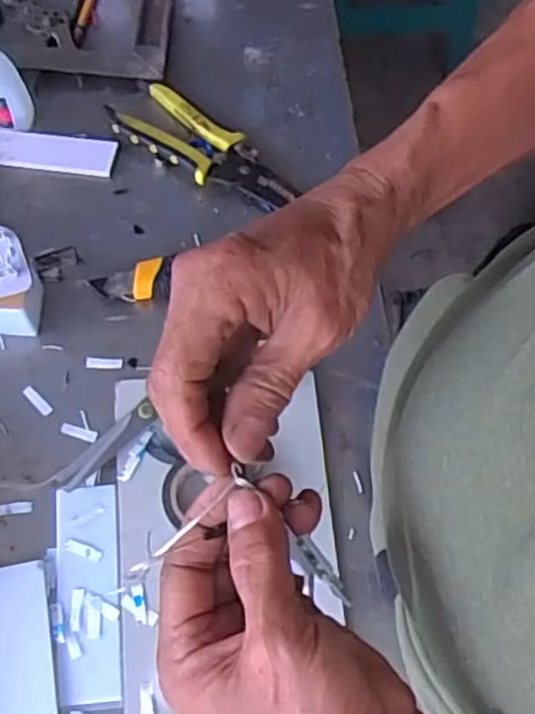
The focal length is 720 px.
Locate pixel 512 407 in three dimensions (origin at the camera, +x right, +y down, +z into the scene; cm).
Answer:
(9.1, 1.9, 26.7)

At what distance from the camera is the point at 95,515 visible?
0.463 metres

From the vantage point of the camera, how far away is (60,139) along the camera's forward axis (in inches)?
22.59

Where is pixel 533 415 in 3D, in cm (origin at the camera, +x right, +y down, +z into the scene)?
(9.6, 2.2, 26.1)

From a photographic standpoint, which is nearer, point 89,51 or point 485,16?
point 89,51

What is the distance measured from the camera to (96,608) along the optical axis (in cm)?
44.2

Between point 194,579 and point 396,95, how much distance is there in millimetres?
1471

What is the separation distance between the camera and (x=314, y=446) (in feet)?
1.599

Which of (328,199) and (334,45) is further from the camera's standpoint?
(334,45)

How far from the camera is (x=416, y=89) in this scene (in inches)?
62.03

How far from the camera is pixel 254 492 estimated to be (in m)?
0.288

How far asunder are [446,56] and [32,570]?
1.439 metres

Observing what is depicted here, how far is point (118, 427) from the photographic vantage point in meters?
0.481

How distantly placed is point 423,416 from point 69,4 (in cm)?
50.9

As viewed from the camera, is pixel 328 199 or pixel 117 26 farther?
pixel 117 26

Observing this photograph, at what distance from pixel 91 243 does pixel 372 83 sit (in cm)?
115.8

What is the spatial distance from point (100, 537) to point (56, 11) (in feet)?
1.459

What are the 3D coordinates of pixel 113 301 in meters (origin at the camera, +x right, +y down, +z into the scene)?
(-0.113, -0.040, 0.527)

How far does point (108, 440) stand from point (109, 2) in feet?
1.321

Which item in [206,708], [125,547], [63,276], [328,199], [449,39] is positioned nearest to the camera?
[206,708]

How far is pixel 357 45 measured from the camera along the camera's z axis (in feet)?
4.796

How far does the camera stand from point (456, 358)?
0.311 meters

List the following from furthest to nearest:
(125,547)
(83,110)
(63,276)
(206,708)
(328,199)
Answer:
1. (83,110)
2. (63,276)
3. (125,547)
4. (328,199)
5. (206,708)
